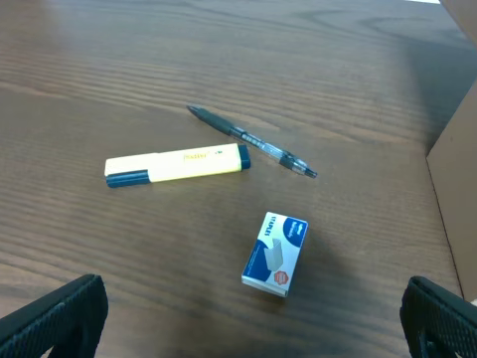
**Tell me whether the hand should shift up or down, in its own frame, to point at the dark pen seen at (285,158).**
down

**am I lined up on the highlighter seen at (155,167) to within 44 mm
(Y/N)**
N

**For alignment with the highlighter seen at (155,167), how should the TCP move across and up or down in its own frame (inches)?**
left by 3.0, down by 1.3

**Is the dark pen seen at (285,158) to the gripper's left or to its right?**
right

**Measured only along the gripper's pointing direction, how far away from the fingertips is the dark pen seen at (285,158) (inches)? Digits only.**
7.4

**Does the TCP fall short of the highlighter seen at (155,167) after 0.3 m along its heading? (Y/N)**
N

